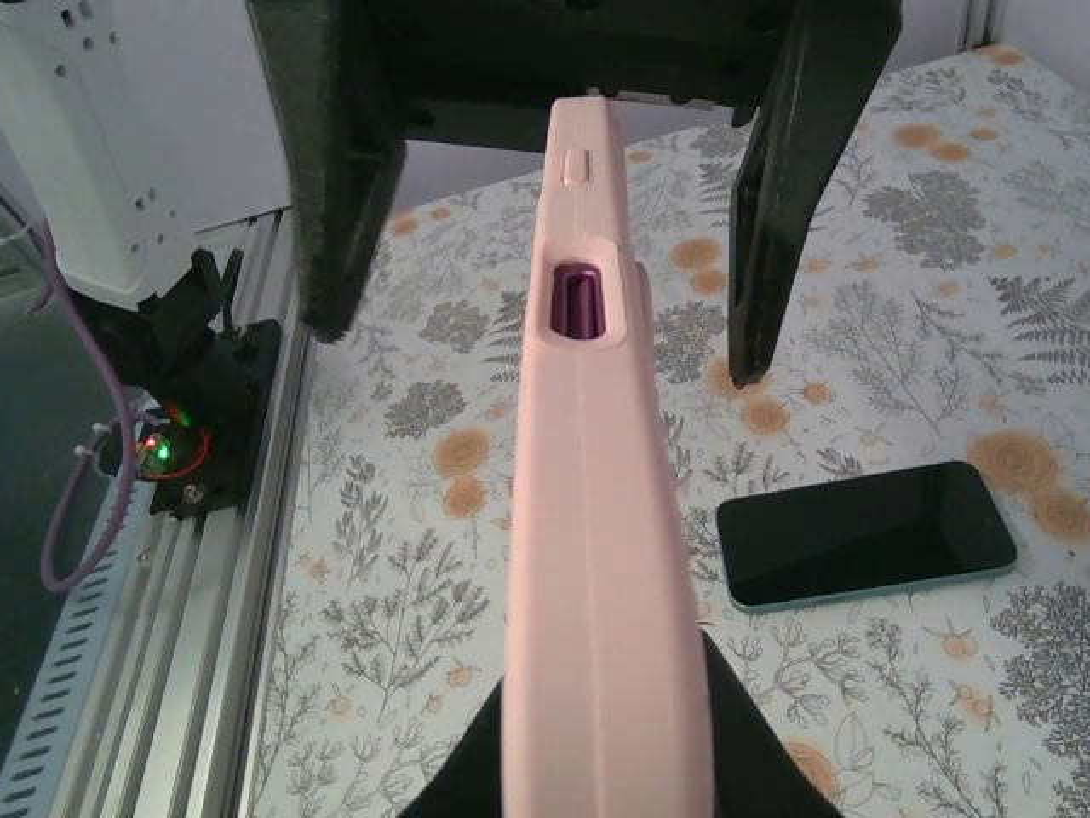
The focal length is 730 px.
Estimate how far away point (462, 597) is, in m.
0.426
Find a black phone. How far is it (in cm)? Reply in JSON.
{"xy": [898, 529], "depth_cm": 38.8}
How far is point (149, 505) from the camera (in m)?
0.525
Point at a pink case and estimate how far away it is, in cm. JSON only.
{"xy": [607, 691], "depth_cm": 4.0}
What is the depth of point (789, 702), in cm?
35.0
